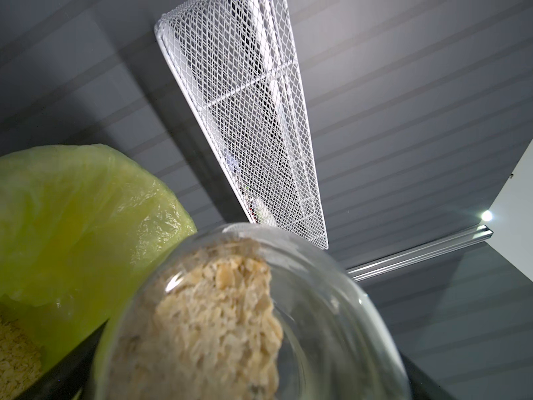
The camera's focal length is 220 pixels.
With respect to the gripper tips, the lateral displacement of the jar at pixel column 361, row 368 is 4.0 cm right.
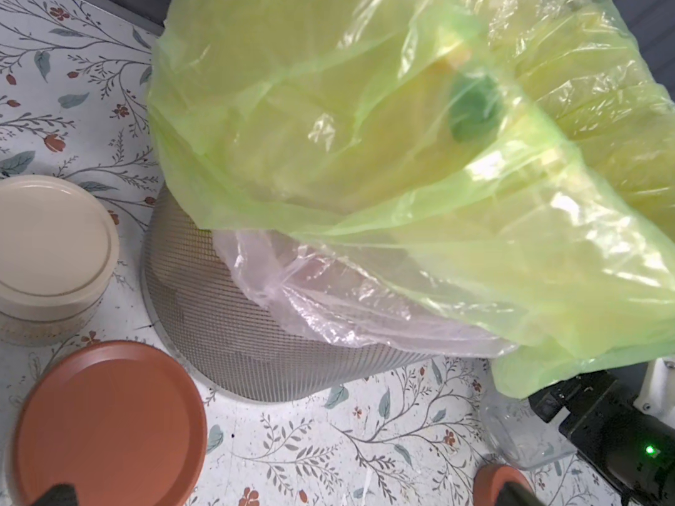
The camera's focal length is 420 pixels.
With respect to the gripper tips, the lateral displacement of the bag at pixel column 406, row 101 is 3.2 cm right.
